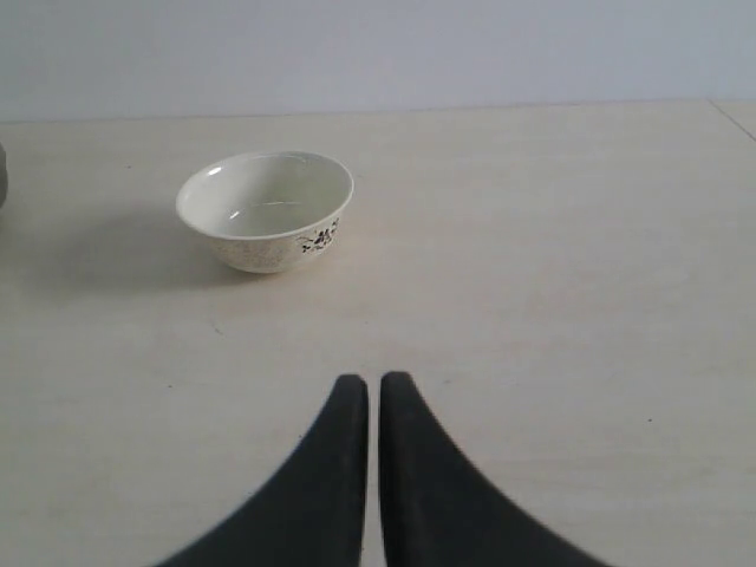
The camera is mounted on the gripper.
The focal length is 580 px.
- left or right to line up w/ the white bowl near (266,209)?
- left
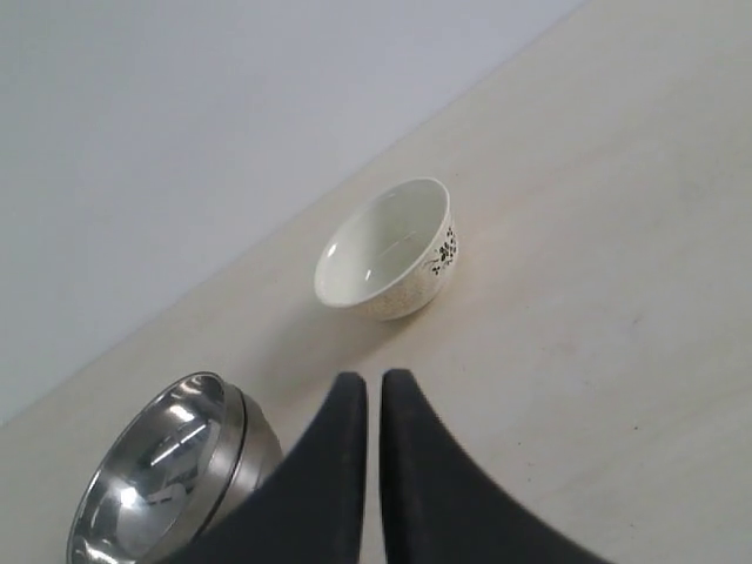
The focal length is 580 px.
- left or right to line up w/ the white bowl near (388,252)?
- right
